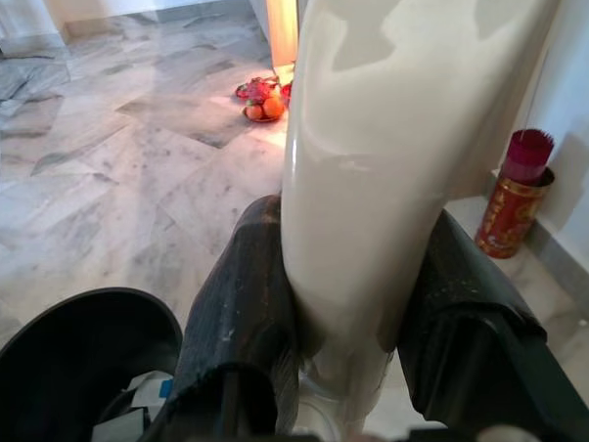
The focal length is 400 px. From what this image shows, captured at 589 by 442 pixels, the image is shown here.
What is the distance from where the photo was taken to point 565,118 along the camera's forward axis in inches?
33.01

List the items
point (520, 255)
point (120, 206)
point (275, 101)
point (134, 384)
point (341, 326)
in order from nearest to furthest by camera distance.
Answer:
point (341, 326), point (134, 384), point (520, 255), point (120, 206), point (275, 101)

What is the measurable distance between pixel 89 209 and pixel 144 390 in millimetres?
646

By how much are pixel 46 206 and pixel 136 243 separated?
1.234 feet

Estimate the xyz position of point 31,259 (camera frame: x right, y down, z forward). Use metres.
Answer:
(-0.712, 0.105, 1.061)

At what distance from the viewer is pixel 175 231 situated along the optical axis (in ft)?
3.61

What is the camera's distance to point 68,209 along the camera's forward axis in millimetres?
1197

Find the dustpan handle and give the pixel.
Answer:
(381, 175)

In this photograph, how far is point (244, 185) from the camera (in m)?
1.23

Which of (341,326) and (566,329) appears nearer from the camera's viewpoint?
(341,326)

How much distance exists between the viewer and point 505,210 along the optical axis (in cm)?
88.7

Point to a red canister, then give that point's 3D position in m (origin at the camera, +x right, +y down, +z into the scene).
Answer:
(511, 199), at (0.477, -0.046, 0.865)

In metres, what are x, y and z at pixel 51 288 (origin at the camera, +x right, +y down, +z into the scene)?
(-0.611, 0.171, 0.985)

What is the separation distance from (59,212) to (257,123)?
730mm

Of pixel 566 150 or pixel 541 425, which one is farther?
pixel 566 150

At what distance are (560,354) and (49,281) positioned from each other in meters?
1.20

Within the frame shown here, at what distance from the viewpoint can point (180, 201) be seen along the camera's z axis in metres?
1.19

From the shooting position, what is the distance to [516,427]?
79 millimetres

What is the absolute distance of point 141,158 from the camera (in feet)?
4.46
